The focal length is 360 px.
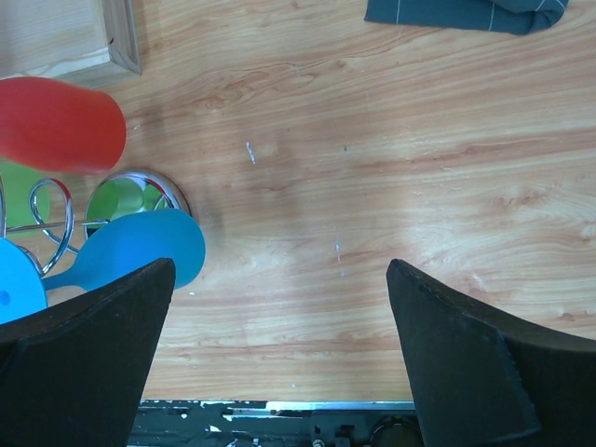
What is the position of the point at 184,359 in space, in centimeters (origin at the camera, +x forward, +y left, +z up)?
(45.7, 14.0, -17.6)

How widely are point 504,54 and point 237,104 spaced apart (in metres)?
0.28

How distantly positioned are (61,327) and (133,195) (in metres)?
0.39

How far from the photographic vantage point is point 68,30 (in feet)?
1.50

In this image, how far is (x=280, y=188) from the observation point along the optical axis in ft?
1.34

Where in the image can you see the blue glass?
(140, 247)

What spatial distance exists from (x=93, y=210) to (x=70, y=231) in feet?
0.56

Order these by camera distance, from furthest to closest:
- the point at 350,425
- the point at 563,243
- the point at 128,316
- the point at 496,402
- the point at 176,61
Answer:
the point at 176,61 → the point at 350,425 → the point at 563,243 → the point at 128,316 → the point at 496,402

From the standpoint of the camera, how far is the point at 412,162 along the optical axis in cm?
37.3

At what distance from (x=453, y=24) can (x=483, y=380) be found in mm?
370

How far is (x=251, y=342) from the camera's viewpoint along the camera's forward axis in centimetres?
43.2

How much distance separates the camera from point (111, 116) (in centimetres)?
32.6

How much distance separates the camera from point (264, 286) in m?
0.42

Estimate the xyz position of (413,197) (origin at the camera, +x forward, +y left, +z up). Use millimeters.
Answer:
(375, -122, 24)

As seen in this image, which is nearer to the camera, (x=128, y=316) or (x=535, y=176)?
(x=128, y=316)

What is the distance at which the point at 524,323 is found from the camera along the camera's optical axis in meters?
0.08

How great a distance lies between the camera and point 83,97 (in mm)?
308

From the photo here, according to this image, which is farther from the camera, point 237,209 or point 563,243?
point 237,209
